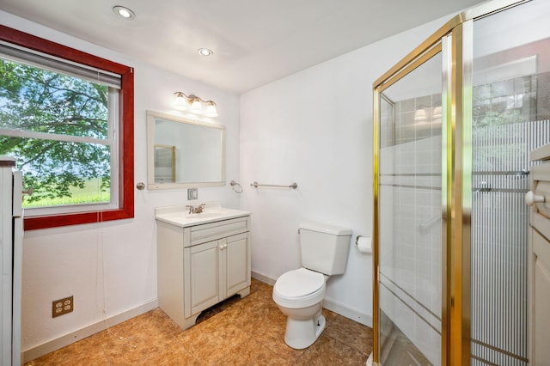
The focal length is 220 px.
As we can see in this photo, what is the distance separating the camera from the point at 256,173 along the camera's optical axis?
2660 millimetres

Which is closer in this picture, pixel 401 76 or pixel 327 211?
pixel 401 76

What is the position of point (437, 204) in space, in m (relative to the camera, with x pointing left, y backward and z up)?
(-0.71, -0.96, -0.09)

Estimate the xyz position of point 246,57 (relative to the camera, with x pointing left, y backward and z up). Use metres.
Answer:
(0.25, -1.96, 1.11)

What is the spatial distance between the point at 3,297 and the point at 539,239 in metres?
1.87

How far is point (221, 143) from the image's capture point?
8.65ft

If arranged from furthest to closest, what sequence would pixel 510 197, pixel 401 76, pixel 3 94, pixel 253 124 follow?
pixel 253 124, pixel 3 94, pixel 401 76, pixel 510 197

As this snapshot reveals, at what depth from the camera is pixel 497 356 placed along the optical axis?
82cm

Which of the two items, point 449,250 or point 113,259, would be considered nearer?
point 449,250

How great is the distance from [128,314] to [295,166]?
6.54 feet

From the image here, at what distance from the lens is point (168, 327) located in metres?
1.79

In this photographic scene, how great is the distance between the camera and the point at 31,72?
5.07 feet

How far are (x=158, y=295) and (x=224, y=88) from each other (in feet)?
7.46

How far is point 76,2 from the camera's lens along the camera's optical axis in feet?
4.36

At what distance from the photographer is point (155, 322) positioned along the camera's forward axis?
6.09ft

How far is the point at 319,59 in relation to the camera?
2.01 m

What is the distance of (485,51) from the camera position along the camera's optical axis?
0.81 metres

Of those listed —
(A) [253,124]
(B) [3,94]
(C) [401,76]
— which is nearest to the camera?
(C) [401,76]

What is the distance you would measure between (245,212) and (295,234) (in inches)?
22.5

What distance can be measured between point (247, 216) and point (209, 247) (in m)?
0.49

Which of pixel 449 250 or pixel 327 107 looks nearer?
pixel 449 250

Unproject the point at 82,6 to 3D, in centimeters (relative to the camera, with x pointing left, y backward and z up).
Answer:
(118, -136, 108)

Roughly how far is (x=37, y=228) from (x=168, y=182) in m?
0.93
